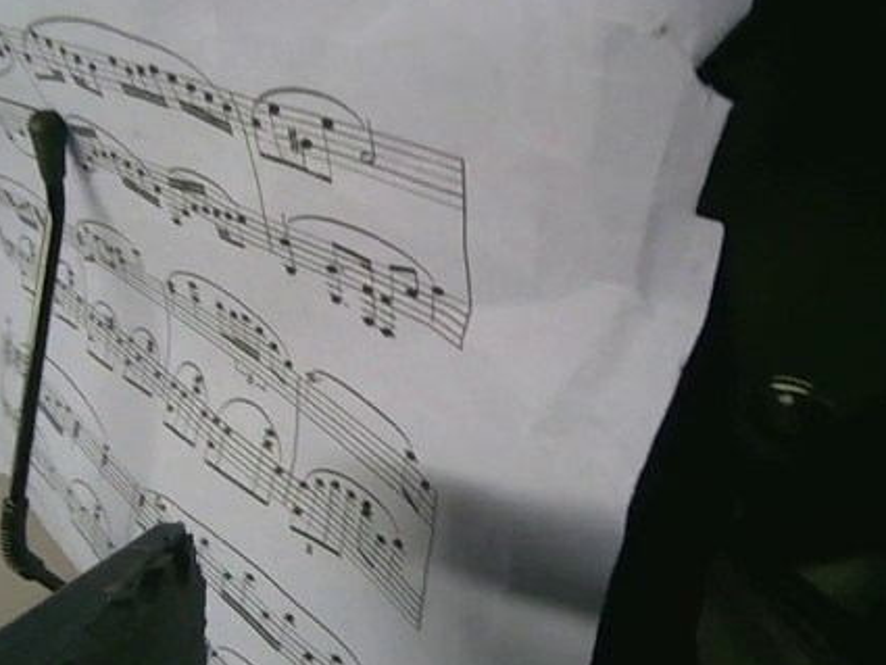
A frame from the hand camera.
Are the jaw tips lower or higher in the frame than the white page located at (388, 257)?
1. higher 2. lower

2

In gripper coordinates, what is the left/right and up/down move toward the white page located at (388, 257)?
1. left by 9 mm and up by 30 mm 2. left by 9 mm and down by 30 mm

1

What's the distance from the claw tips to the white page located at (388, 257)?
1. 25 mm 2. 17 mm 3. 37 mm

3

